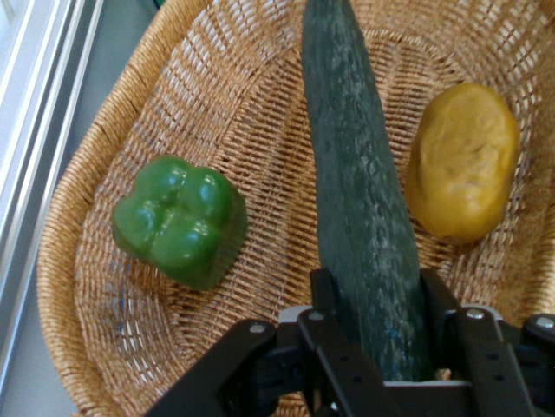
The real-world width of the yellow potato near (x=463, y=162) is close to 5.2 cm.
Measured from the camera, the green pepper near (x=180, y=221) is 26.8 cm away.
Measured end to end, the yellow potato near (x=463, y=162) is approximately 8.6 cm.
